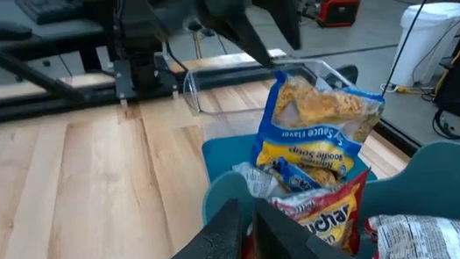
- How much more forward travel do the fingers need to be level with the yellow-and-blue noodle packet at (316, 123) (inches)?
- approx. 8.0 in
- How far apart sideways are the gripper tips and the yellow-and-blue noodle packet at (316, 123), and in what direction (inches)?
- right 3.5 in
